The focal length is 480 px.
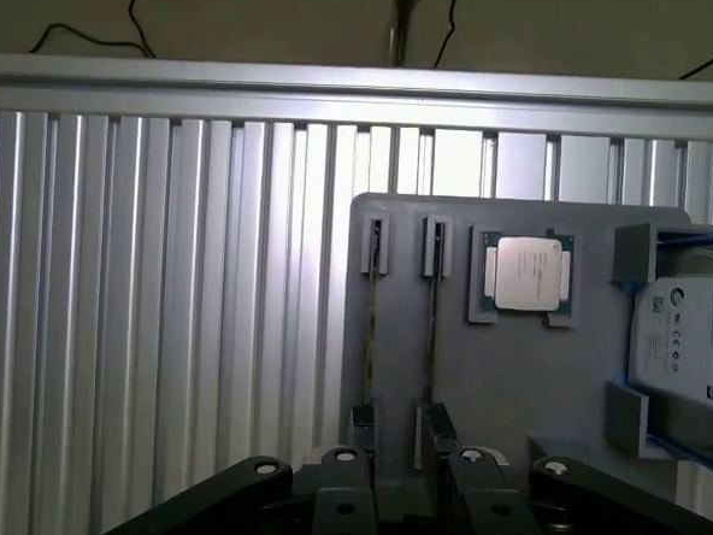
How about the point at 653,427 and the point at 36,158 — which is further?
the point at 36,158

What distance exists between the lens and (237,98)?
30.5 centimetres

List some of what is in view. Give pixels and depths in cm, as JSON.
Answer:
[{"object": "ram", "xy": [434, 334], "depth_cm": 28.4}]

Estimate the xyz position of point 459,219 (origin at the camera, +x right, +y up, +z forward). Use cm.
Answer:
(6.3, 2.9, 28.9)

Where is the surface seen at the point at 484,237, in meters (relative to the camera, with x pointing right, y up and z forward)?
(0.075, 0.017, 0.279)

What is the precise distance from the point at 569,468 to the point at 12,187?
0.350 meters

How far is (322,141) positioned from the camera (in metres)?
0.301

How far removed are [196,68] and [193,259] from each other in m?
0.122

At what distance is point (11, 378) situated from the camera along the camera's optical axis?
0.299 metres

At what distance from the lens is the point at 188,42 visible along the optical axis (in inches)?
45.34

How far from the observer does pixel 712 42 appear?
1108 millimetres

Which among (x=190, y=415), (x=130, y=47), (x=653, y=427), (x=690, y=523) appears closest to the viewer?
(x=690, y=523)

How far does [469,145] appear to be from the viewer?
298 mm

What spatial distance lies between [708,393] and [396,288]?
164 mm

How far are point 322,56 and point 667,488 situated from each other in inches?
43.27

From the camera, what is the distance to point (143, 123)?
0.305 m

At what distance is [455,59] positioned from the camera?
1.115 m

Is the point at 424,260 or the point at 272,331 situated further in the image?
the point at 272,331
